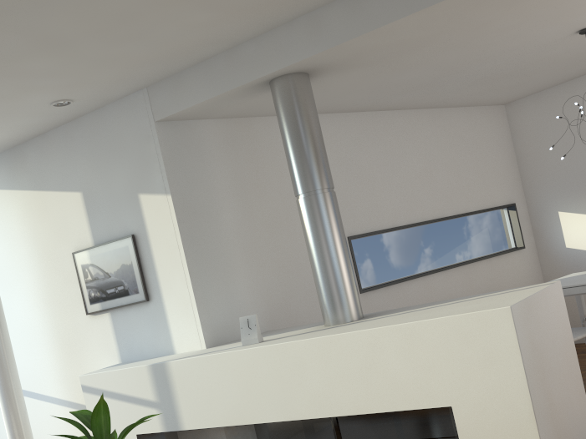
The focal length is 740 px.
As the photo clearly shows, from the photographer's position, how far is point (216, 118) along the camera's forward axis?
15.4 feet

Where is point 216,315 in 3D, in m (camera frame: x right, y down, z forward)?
(-0.45, 0.57, 4.41)

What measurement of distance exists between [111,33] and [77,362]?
7.99ft

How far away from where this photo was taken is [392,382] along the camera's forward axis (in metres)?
3.27

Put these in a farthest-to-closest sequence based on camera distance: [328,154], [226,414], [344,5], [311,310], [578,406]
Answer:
1. [328,154]
2. [311,310]
3. [226,414]
4. [344,5]
5. [578,406]

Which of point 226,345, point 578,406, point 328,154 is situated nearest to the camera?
point 578,406

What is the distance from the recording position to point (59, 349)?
509cm

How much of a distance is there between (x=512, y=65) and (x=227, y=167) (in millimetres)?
2040

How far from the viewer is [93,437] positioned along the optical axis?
297 centimetres

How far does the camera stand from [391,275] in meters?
5.47

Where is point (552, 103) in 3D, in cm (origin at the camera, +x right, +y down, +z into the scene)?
(219, -98, 620)

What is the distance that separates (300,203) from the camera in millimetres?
3985

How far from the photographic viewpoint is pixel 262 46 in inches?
154

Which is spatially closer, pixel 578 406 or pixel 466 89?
pixel 578 406

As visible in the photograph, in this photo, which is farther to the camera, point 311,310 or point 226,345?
point 311,310

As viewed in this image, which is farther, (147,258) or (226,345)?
(147,258)

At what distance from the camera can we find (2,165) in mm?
5267

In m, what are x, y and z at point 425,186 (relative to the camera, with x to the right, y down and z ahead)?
(1.03, -0.26, 5.74)

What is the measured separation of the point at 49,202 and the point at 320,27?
2325 mm

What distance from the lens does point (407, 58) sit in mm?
4204

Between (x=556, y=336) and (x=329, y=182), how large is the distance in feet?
4.66

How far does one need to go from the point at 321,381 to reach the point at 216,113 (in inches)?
73.0

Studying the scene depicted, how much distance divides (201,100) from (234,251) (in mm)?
945
